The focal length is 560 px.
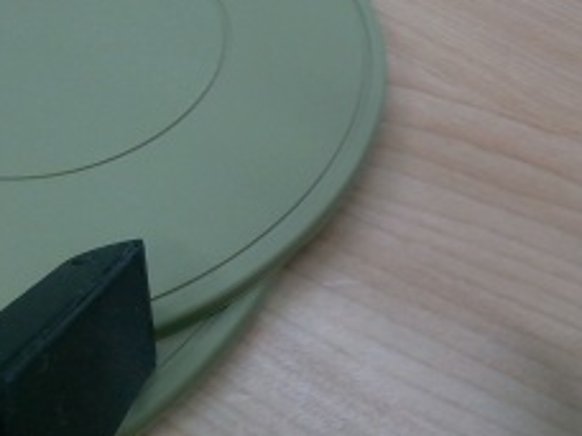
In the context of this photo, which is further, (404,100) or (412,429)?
(404,100)

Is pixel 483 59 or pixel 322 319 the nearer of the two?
pixel 322 319

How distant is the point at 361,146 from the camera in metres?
0.13

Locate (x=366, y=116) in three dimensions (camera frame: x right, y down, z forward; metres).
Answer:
(0.019, -0.025, 0.135)

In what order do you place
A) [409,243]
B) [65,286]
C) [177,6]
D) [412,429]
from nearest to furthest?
[65,286] → [412,429] → [409,243] → [177,6]

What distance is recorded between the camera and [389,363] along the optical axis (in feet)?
0.37

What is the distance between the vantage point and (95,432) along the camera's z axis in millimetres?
75

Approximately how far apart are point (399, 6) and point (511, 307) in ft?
0.34

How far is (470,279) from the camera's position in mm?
122

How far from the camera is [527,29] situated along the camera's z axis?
167 mm

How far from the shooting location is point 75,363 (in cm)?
7.1

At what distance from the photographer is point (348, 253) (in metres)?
0.13

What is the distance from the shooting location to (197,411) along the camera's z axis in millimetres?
110

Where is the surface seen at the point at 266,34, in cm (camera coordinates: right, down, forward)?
(-0.6, -4.7, 14.5)

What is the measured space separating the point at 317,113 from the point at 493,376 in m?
0.07

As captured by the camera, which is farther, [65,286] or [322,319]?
[322,319]

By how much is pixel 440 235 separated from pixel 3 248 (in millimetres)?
89

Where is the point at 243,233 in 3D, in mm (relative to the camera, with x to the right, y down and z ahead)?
(-9, 3, 108)

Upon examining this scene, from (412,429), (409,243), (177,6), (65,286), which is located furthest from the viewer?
(177,6)

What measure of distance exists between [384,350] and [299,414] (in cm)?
2.2

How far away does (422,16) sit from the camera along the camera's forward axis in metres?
0.17

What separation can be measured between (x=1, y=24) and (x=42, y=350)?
102 mm
